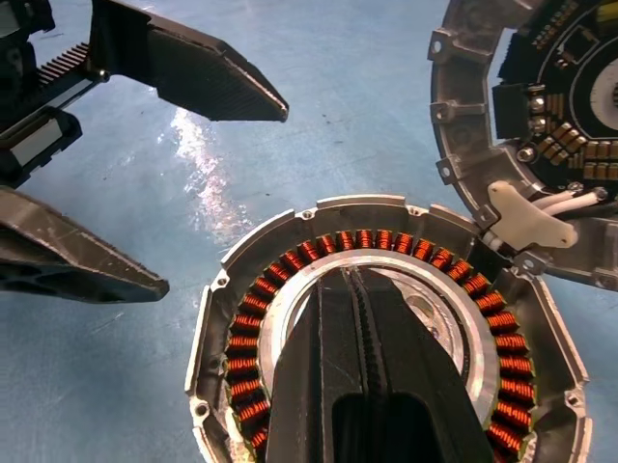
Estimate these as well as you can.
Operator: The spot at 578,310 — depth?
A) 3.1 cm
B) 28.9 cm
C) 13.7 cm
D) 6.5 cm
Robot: C)
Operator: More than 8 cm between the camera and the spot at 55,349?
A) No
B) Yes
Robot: B)
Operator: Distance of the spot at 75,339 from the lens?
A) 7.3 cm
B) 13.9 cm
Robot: B)
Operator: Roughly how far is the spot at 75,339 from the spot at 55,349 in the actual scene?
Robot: 0.8 cm
